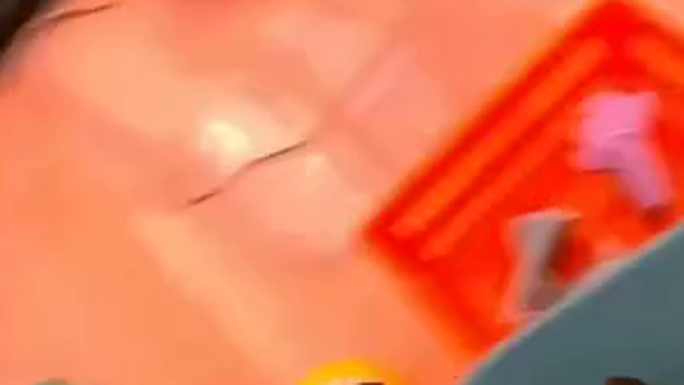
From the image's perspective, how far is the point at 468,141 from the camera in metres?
0.323

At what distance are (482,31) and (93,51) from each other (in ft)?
0.932

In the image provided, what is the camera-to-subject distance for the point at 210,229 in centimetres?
43.3

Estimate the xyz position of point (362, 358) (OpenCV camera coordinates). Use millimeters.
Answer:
(11, 81, 355)

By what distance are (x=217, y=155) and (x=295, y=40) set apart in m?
0.084

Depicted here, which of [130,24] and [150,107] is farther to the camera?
[130,24]

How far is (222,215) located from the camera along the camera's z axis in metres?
0.433

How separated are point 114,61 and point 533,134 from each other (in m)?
0.319

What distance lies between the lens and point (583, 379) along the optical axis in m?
0.231

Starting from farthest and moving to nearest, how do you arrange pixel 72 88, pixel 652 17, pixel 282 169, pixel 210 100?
pixel 72 88 > pixel 210 100 > pixel 282 169 > pixel 652 17

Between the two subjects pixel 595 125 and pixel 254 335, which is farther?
pixel 254 335

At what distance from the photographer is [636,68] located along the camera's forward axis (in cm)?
31.4

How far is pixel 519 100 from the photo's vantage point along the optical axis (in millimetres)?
322

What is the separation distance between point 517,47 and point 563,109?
76 millimetres

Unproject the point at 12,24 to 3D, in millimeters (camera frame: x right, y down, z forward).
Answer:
(-237, -120, 585)

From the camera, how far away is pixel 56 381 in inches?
16.86

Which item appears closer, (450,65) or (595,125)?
(595,125)

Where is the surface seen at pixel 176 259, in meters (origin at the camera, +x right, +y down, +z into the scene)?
(-0.093, 0.039, 0.435)

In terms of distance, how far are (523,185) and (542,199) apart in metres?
0.011

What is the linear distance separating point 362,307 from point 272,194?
0.303 feet

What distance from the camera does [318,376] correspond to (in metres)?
0.334

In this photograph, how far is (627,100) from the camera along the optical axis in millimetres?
306

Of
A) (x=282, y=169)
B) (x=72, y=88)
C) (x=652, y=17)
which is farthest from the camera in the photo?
(x=72, y=88)
